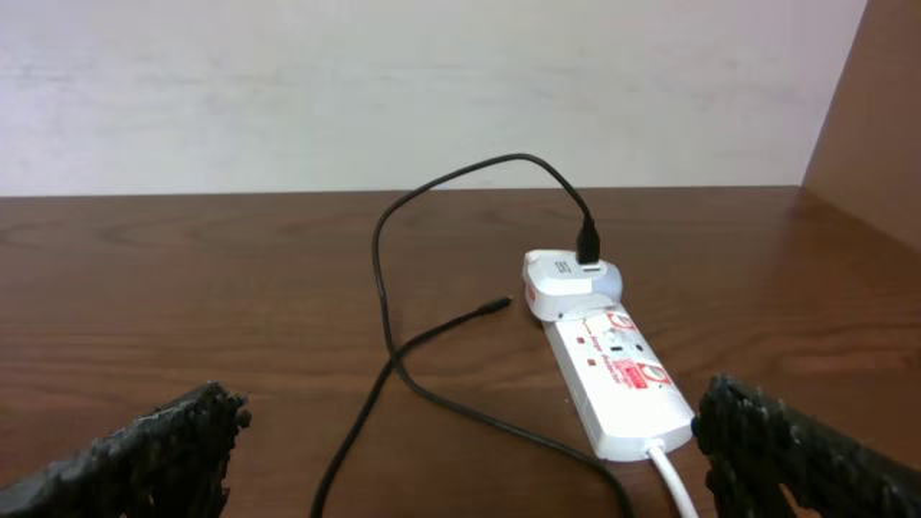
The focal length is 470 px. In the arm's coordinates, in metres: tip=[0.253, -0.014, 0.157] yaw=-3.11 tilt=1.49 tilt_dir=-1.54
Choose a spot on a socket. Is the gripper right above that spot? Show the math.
Socket: at (619, 370)
Going straight down, the gripper lands: below the image
Error right in the image ≈ 0.106 m
Error up in the image ≈ 0.163 m
Image right, in the arm's axes = (cos(yaw), sin(yaw)) = (cos(-3.11), sin(-3.11)) = (-1.000, -0.032)
Image up, in the arm's axes = (-sin(yaw), cos(yaw)) = (0.032, -1.000)
Move = error right · image right + error up · image up = 0.106 · (-1.000, -0.032) + 0.163 · (0.032, -1.000) = (-0.101, -0.166) m
Target = tip + move = (0.253, -0.014) + (-0.101, -0.166) = (0.152, -0.180) m
Length of the move = √((-0.101)² + (-0.166)²) = 0.194 m
Lined up (within 0.02 m)? 0.194 ≥ 0.02, so no
